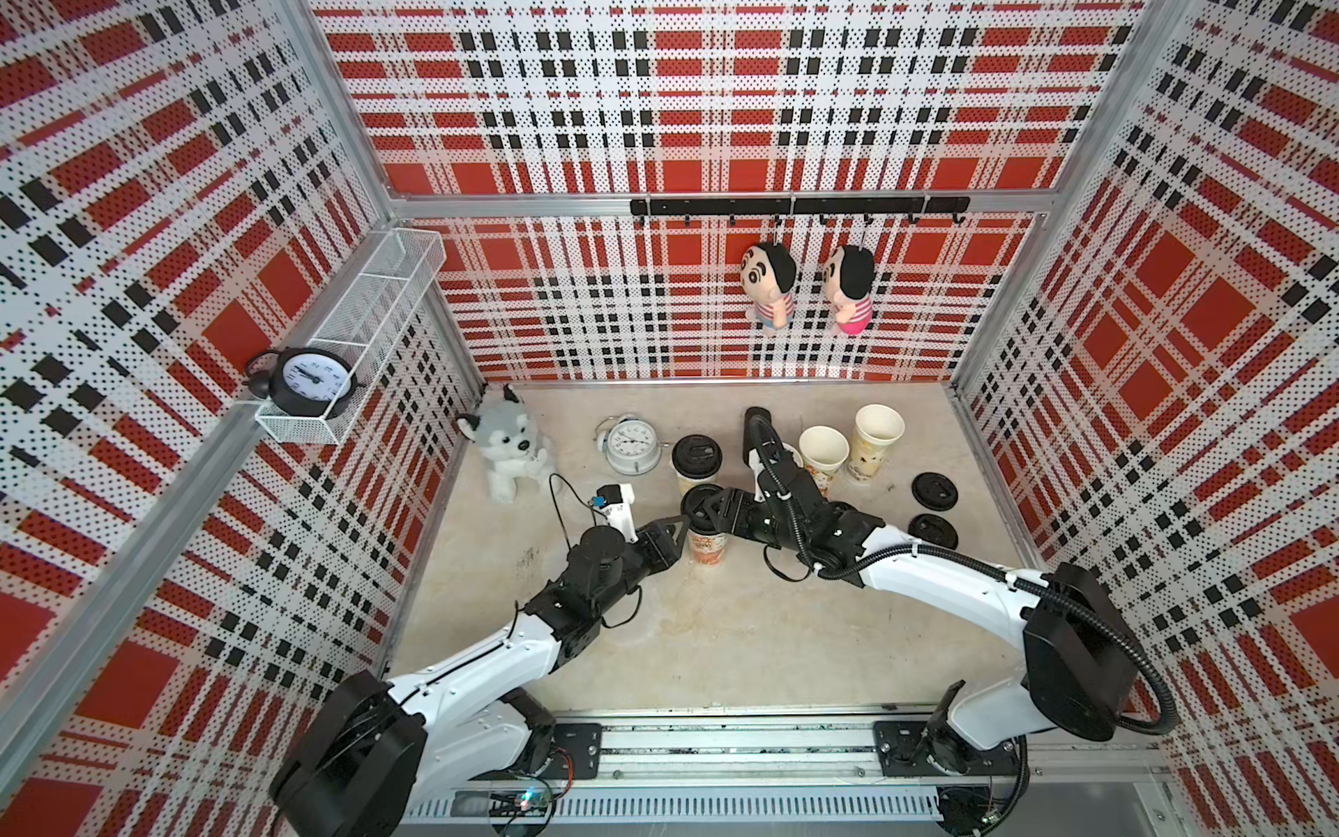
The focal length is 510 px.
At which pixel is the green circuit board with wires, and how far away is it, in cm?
(528, 806), 70.3 cm
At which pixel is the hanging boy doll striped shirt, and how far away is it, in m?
(770, 271), 0.926 m
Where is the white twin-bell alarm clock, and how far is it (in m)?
(629, 445), 1.067 m
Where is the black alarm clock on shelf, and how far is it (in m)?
(319, 383), 0.652 m
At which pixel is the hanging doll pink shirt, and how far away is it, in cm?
(849, 280), 95.9 cm
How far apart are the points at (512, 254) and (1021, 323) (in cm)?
104.9
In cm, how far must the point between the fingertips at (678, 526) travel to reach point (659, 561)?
10.9
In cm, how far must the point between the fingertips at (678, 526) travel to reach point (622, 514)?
12.3
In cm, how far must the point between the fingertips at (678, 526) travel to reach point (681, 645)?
20.6
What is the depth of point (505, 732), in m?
0.602
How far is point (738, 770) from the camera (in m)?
0.739
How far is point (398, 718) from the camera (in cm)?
44.7
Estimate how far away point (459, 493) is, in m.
1.064
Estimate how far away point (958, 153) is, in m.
0.872
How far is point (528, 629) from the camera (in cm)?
58.2
